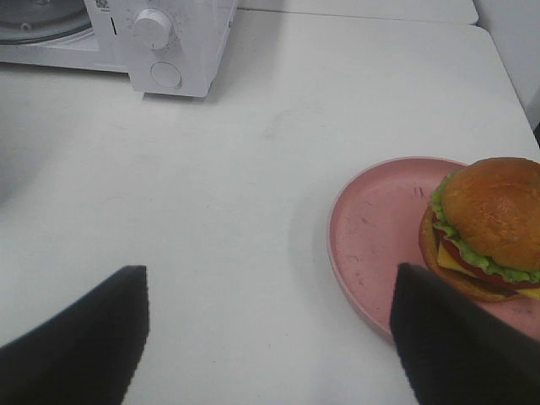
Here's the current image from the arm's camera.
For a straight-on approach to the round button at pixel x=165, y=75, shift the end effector 12 cm to the left and 2 cm up.
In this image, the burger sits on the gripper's right.
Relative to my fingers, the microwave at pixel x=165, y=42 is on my left.
